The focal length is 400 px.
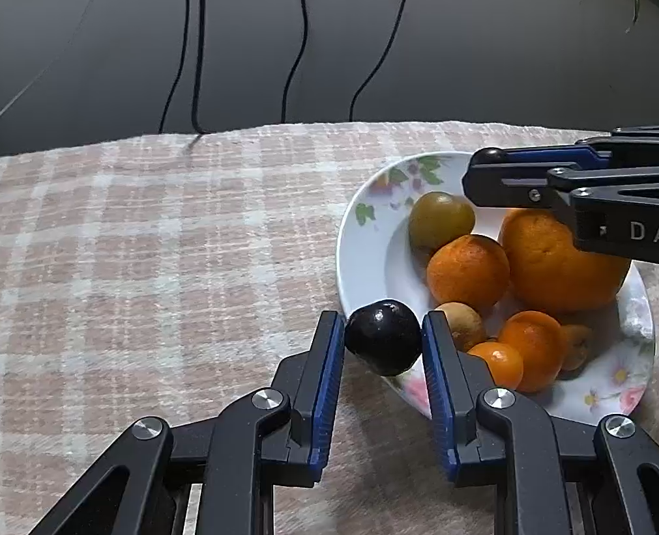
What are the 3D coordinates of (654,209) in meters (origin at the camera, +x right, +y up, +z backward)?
(0.087, 0.013, -0.081)

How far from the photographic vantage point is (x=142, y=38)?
0.308m

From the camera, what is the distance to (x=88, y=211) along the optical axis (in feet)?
0.672

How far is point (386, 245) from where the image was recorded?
7.73 inches

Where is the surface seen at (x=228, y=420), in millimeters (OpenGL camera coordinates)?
(-22, -32, -78)

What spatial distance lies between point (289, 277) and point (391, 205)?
6.4 cm

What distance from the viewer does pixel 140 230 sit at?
20.6 centimetres

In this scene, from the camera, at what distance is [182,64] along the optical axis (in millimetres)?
317

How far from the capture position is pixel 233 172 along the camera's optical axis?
0.794 feet

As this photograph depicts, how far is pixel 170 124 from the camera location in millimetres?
389

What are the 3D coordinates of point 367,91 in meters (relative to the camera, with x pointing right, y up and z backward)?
(0.040, 0.196, -0.416)

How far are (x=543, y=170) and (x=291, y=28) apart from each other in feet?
1.006

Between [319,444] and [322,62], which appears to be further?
[322,62]

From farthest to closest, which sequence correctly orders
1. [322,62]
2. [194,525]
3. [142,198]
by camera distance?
[322,62] → [142,198] → [194,525]

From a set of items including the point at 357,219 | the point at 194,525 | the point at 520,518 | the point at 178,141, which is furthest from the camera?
the point at 178,141

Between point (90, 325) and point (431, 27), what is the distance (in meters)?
0.410

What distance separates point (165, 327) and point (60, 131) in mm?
336

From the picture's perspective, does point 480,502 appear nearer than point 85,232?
Yes

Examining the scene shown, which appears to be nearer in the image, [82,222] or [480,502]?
[480,502]

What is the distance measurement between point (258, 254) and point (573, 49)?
49.5cm

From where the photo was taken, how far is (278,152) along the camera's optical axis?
25.9cm

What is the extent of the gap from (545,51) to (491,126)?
0.686 ft

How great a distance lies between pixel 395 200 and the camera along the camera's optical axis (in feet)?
0.681
